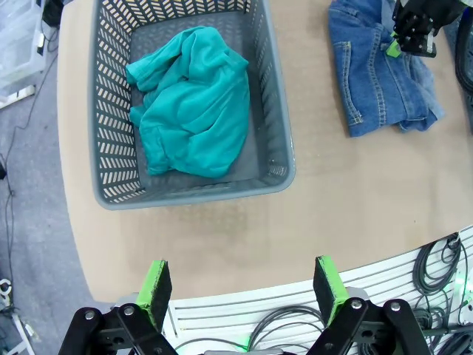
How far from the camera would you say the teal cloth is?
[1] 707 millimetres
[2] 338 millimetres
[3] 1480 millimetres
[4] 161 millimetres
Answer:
[2]
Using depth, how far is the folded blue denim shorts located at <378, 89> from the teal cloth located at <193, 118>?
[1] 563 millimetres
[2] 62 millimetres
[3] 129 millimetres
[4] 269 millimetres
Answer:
[4]
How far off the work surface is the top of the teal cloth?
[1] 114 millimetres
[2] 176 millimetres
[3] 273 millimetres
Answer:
[1]
